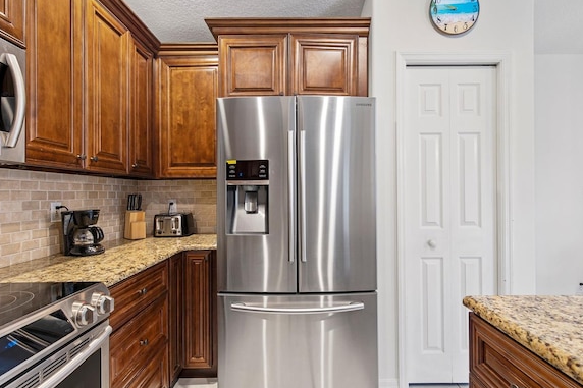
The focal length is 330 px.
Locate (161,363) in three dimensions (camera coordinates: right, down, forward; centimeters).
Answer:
(-78, 102, 202)

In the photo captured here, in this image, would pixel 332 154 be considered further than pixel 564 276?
No

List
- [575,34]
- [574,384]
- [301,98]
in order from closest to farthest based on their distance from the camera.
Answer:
1. [574,384]
2. [301,98]
3. [575,34]

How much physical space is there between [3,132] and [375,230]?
180cm

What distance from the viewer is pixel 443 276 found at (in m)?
2.29

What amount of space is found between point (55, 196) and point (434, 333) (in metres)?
2.57

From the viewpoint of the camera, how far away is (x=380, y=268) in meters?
2.21

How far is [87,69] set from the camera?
1.77m

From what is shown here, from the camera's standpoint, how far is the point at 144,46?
96.8 inches

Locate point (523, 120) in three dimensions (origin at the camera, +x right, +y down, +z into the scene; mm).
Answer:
(1559, -494, 2215)

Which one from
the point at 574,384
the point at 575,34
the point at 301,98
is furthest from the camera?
the point at 575,34

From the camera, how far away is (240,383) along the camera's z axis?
197 cm

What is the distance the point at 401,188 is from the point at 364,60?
0.90 meters

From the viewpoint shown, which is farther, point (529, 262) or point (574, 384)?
point (529, 262)

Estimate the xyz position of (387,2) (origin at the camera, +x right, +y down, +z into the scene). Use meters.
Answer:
(0.65, -1.28, 2.20)

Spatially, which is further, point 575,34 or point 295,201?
point 575,34

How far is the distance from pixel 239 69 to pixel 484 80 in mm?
1688

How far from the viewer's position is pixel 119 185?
8.75 feet

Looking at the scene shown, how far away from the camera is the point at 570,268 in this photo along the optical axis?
341 centimetres

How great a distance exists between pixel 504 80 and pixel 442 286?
146 centimetres

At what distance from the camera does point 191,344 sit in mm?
2315

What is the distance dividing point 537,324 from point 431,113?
1.72 m

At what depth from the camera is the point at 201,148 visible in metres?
2.68
